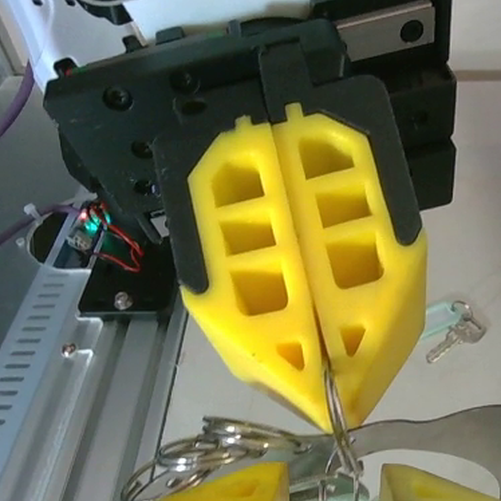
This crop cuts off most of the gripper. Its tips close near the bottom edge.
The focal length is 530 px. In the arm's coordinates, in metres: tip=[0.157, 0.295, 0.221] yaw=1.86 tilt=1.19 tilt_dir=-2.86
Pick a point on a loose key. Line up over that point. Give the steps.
Loose key: at (461, 331)
Where the gripper would land: below the image
Offset right in the image ~ 0.093 m
Offset up in the image ~ 0.198 m
Image right, in the arm's axes = (cos(yaw), sin(yaw)) = (cos(1.86), sin(1.86)) = (-0.285, 0.958)
Image up, in the arm's axes = (-sin(yaw), cos(yaw)) = (-0.958, -0.285)
Move = offset right * image right + offset up * image up = 0.093 * (-0.285, 0.958) + 0.198 * (-0.958, -0.285) = (-0.216, 0.033) m
Goal = tip + move = (0.157, 0.295) + (-0.216, 0.033) = (-0.059, 0.328) m
Length of the move = sqrt((-0.216)**2 + 0.033**2) = 0.219 m
Lined up already (within 0.02 m)? 0.219 >= 0.02, so no
